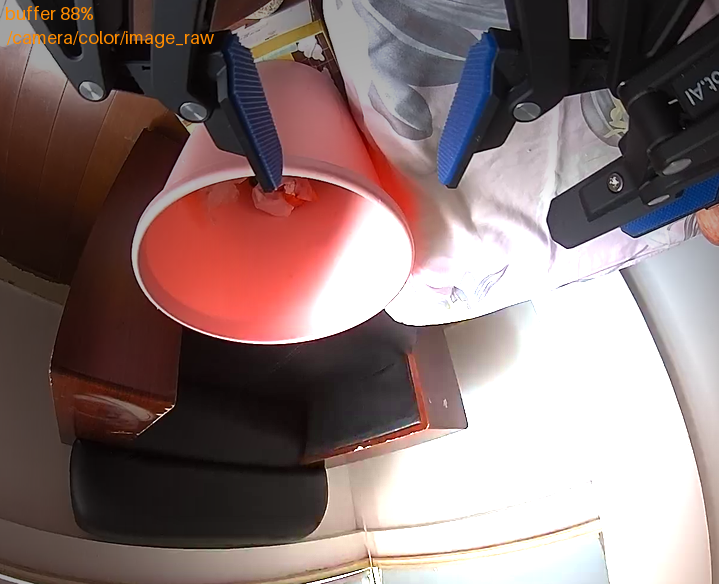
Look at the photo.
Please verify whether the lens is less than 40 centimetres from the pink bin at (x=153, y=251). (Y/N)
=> Y.
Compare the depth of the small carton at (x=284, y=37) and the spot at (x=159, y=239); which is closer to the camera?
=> spot at (x=159, y=239)
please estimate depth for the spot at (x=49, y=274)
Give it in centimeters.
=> 90.5
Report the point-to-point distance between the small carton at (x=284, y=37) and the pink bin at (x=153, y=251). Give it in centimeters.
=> 28.7
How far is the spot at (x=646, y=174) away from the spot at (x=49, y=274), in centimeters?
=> 139.9
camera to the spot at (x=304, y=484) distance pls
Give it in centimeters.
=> 104.3
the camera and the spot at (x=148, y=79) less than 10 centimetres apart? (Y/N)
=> Y.
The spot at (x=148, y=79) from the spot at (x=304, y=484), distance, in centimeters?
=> 119.0
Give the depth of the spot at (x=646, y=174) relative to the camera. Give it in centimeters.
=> 6.6
